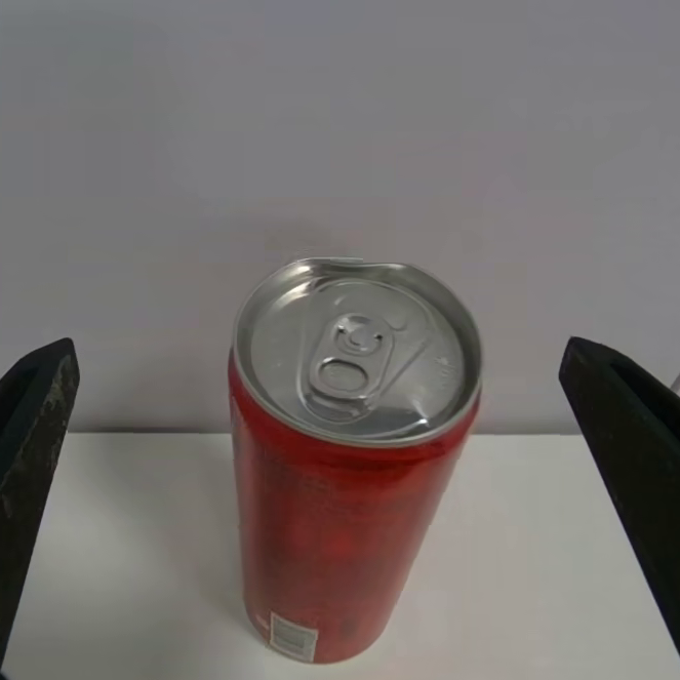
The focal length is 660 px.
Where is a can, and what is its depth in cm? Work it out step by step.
Pixel: (358, 347)
Endpoints: (234, 460), (455, 460)
Span in the image = 455 - 234 = 221 px
Actual span ~ 5.1 cm
Depth = focal length * actual span / span in the image = 660 * 5.1 / 221 = 15.2 cm
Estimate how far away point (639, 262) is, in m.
0.23
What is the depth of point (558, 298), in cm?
24.9
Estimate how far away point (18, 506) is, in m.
0.09
